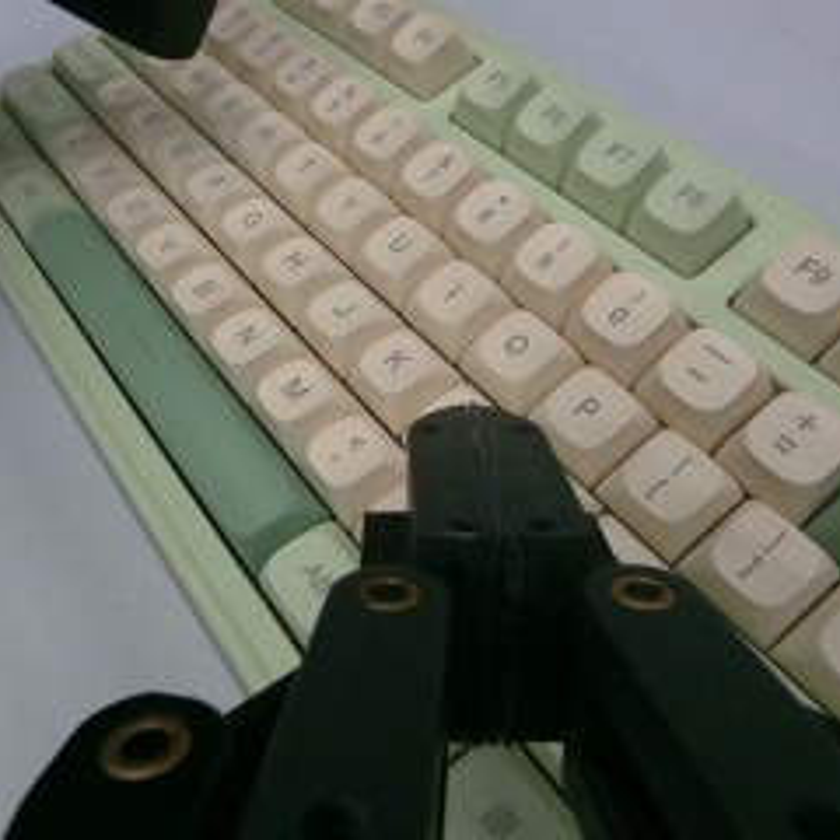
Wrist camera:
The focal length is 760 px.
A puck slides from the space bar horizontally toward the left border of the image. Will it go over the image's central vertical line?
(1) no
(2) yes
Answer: 1
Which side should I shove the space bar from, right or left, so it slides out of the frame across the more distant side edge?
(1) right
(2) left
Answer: 2
